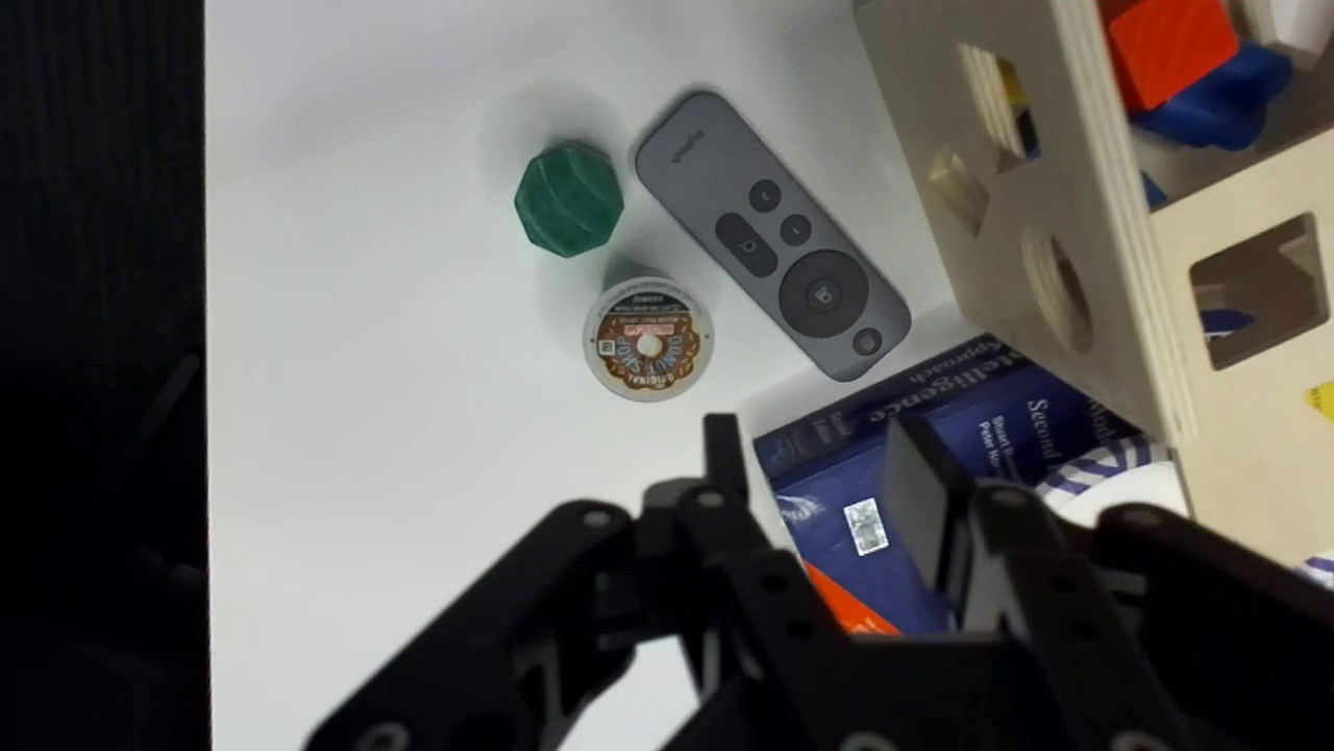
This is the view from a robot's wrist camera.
> Depth reading at the wooden shape-sorter box at 1043,209? Use centimetres. Return JSON.
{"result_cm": 22.2}
> For this image, determine the depth of the blue book at 865,468. Use centimetres. Return JSON.
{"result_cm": 31.8}
> Before I do anything, I need to know how wide the grey remote at 745,167 is. Use centimetres. Return JSON.
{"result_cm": 4.7}
> What is the true length of the grey remote at 745,167, not its size in pixels? Use centimetres. Return JSON.
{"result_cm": 14.1}
> how wide would u say the green block at 570,197 is
Use centimetres. Return JSON.
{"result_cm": 3.9}
> Camera-to-green block at 570,197 range? Use centimetres. Return JSON.
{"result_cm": 27.8}
